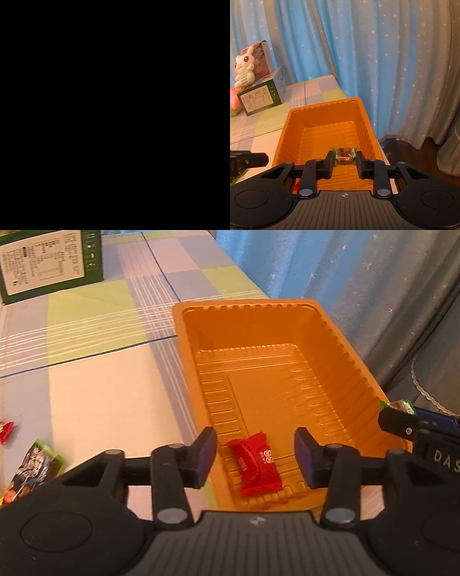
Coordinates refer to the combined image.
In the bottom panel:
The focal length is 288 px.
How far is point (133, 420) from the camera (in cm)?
29.3
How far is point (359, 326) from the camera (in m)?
1.113
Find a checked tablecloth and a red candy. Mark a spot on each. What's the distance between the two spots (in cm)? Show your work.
Checked tablecloth: at (91, 359), depth: about 33.2 cm
Red candy: at (258, 463), depth: about 26.6 cm
Gap across the image: about 23.9 cm
Depth gap = 33.2 - 26.6 = 6.6 cm
Distance = sqrt(gap across the image^2 + depth gap^2) = sqrt(23.9^2 + 6.6^2) = 24.8 cm
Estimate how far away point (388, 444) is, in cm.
28.9
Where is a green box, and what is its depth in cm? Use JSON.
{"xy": [47, 260], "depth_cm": 35.6}
